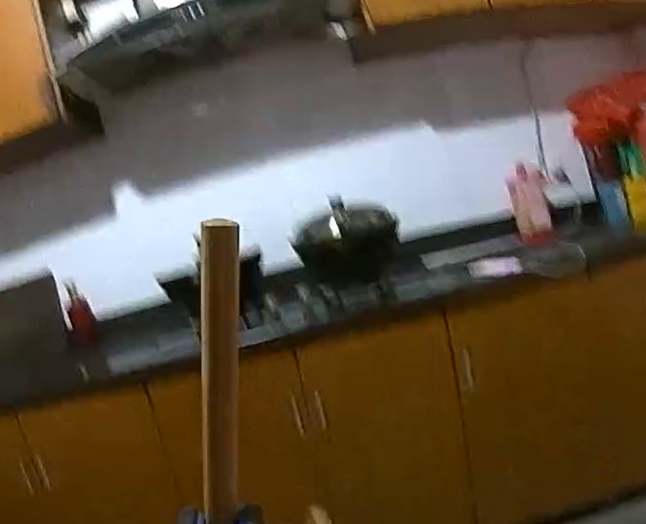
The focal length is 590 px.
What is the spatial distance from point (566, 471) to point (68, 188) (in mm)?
1824

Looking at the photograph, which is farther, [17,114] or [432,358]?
[17,114]

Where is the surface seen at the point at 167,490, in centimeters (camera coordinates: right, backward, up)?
(-39.4, -139.0, -58.4)

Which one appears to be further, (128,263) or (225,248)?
(128,263)

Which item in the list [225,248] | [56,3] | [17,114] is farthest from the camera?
[56,3]

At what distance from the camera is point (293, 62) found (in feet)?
6.353

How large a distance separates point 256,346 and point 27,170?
1.165 m

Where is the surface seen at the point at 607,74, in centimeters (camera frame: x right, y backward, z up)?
(109.6, -198.1, 75.1)

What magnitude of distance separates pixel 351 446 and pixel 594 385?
0.680 m

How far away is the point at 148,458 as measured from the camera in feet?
4.537

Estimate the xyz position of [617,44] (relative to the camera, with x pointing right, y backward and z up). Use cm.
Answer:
(116.2, -197.9, 88.9)

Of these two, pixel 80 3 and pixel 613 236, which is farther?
pixel 80 3

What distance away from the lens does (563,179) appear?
1982 mm

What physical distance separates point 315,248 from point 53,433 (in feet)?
2.857

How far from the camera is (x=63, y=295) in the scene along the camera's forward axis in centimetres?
191.1

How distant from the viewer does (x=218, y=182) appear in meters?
1.934

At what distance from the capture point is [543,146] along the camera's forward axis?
6.484 feet

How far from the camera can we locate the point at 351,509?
1420mm

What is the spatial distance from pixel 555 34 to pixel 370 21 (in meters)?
0.817

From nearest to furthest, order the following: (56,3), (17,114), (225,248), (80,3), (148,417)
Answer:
(225,248), (148,417), (17,114), (56,3), (80,3)

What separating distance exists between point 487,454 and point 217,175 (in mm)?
1212

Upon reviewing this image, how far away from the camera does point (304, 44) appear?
1.935m

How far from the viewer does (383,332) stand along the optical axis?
4.592 ft
